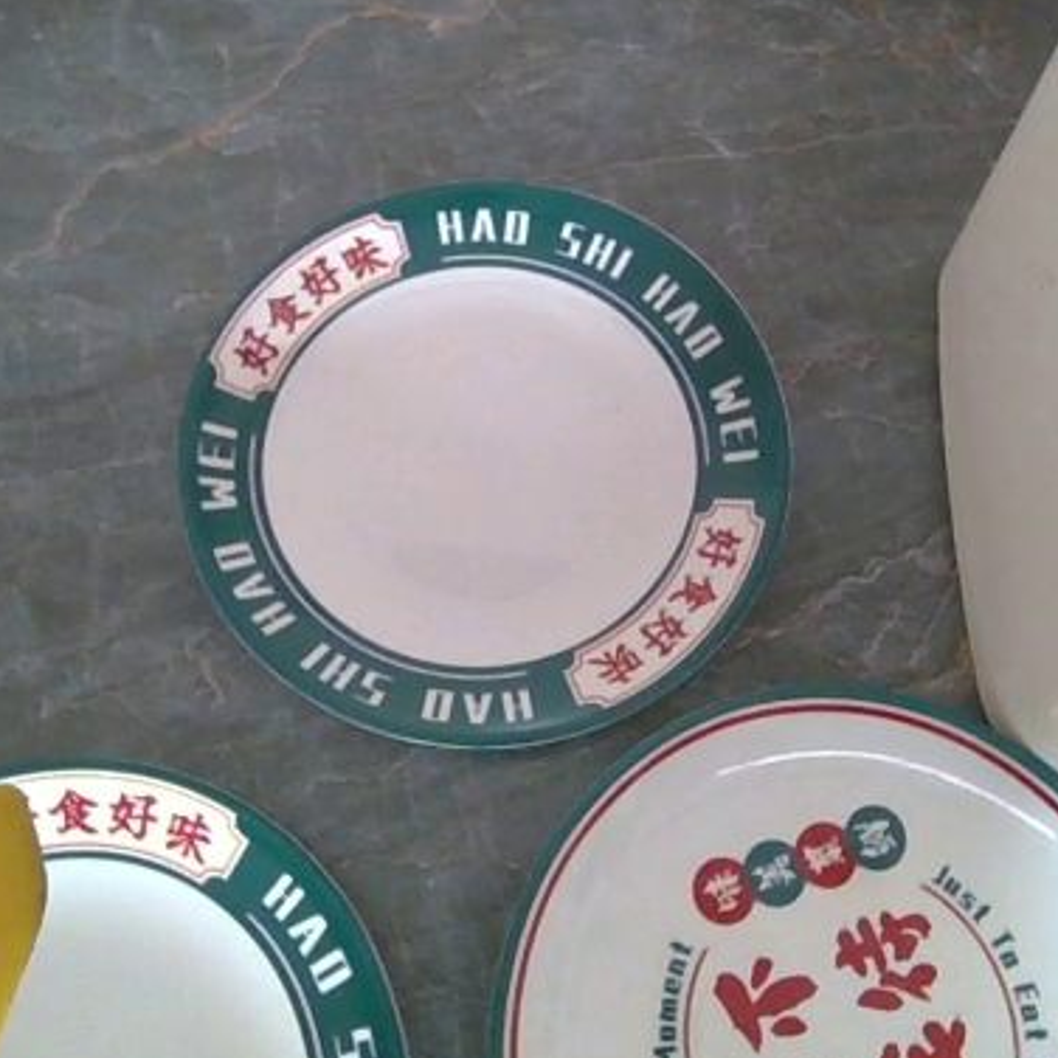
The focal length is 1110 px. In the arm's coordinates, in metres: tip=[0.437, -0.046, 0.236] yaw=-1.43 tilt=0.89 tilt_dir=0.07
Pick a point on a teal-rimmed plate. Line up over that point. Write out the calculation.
Teal-rimmed plate: pixel (479, 468)
Spot straight below the gripper: (509, 911)
Error right in the picture ~ -0.011 m
Error up in the picture ~ 0.125 m
Picture right, in the arm's axes = (cos(yaw), sin(yaw)) = (cos(-1.43), sin(-1.43)) = (0.140, -0.990)
Picture up, in the arm's axes = (-sin(yaw), cos(yaw)) = (0.990, 0.140)
Move = error right * picture right + error up * picture up = -0.011 * (0.140, -0.990) + 0.125 * (0.990, 0.140) = (0.122, 0.028) m
Target = tip + move = (0.437, -0.046) + (0.122, 0.028) = (0.559, -0.018) m
Distance to move = sqrt(0.122**2 + 0.028**2) = 0.125 m
Lined up to begin with (within 0.02 m)? 0.125 >= 0.02, so no
